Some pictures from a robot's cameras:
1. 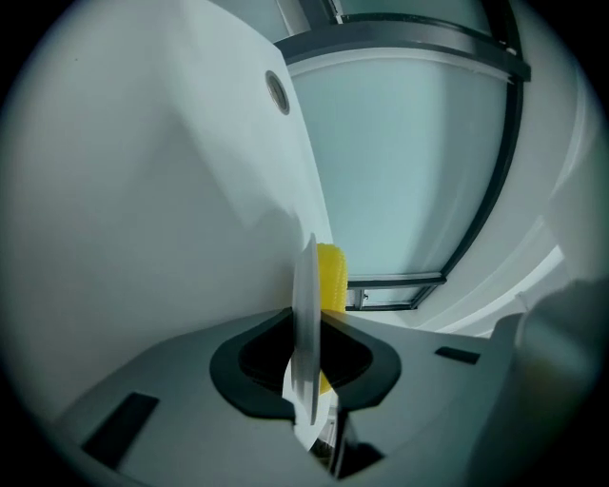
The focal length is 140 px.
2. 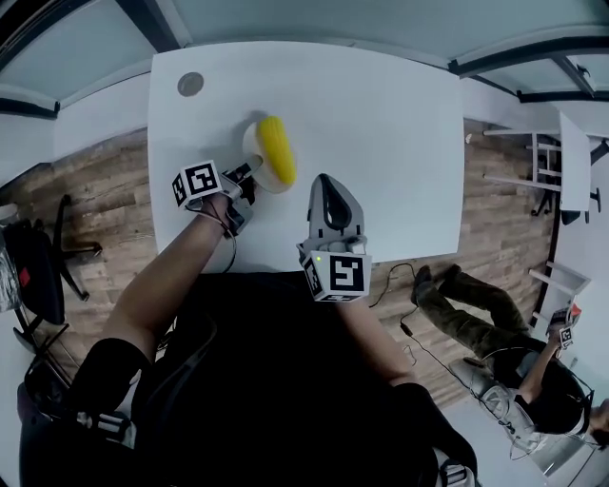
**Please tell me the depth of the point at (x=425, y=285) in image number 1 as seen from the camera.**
1.07 m

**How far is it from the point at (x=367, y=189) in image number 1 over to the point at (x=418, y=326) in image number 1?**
2.03 m

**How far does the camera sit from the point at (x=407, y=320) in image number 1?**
1.59 m

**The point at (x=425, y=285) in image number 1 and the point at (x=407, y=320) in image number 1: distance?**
0.90 m

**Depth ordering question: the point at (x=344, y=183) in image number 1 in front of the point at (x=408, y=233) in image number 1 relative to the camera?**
Yes

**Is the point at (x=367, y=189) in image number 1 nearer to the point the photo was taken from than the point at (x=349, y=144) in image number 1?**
No

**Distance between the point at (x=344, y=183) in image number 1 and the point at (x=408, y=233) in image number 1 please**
0.54 m

